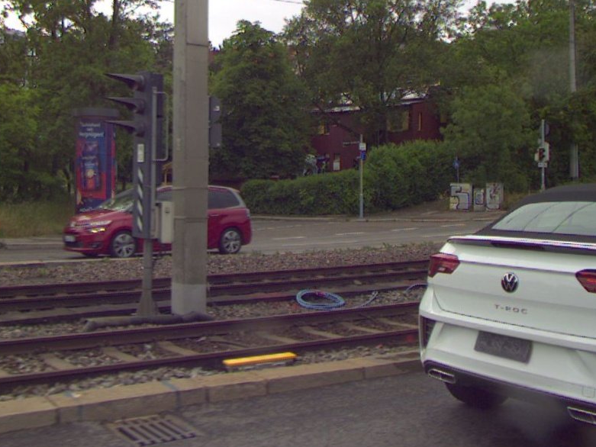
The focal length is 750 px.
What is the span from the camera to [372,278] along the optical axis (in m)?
3.95

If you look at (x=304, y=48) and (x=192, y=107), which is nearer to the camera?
(x=192, y=107)

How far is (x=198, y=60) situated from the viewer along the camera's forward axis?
31.3 ft

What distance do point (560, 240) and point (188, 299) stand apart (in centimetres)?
647

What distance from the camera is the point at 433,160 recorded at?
46.9 meters

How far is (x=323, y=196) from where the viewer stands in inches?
1583

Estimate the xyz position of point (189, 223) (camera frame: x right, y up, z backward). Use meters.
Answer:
(-1.40, 0.00, -9.57)

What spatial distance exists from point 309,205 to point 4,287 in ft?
99.4

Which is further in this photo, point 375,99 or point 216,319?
point 375,99

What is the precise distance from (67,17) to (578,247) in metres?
35.8

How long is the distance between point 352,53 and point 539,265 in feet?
150

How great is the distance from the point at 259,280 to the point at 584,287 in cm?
877

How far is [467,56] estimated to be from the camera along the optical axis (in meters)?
51.6

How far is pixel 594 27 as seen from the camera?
1859 inches

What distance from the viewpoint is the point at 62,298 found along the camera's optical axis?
9.84m

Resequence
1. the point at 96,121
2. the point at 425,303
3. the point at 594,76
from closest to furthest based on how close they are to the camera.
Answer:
1. the point at 425,303
2. the point at 96,121
3. the point at 594,76

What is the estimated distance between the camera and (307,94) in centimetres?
5205

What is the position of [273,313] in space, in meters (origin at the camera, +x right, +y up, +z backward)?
(-0.31, -1.04, -9.09)

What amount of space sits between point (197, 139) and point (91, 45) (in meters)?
25.7

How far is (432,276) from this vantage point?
3682mm

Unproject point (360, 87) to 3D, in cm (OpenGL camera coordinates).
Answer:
(398, 855, -4955)

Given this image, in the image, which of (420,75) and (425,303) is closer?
(425,303)

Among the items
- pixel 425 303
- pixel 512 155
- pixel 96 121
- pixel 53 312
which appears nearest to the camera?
pixel 425 303
